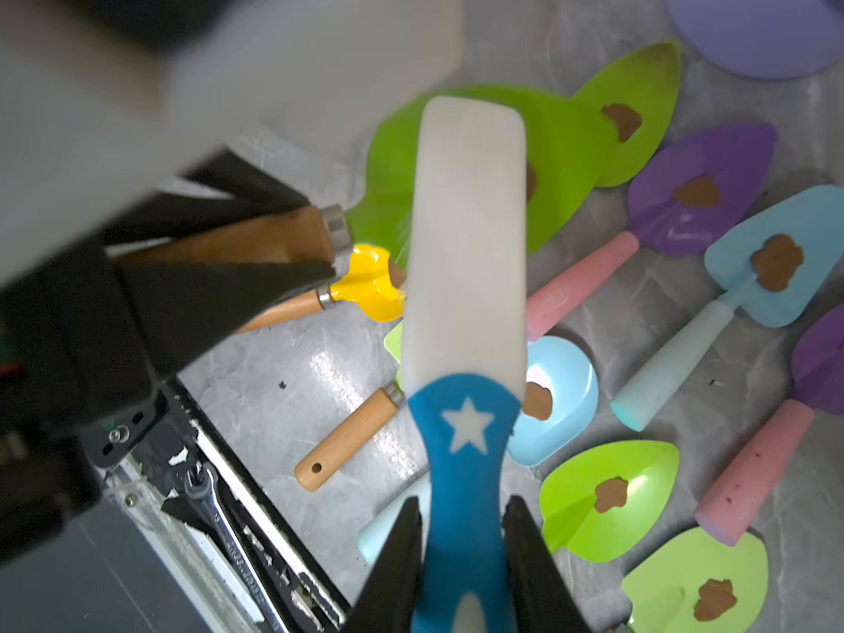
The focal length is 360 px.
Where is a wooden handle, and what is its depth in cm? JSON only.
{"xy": [377, 410], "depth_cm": 25.6}
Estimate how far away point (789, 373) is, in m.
0.251
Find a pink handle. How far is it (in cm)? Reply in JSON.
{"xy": [726, 512], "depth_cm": 22.0}
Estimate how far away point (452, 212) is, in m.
0.100
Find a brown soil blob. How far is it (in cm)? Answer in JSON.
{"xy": [778, 260], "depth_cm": 24.8}
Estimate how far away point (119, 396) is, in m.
0.061
